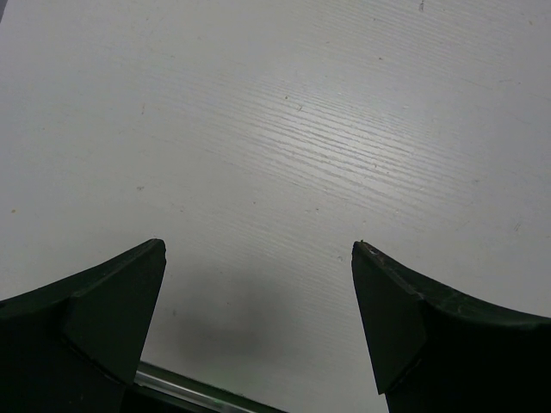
camera-to-spot at pixel x=288, y=213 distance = 27.1 cm.
the spot at pixel x=242, y=27 distance from the spot at pixel x=288, y=213 = 15.5 cm.
Euclidean the spot at pixel x=306, y=221–the spot at pixel x=383, y=366 = 16.9 cm.
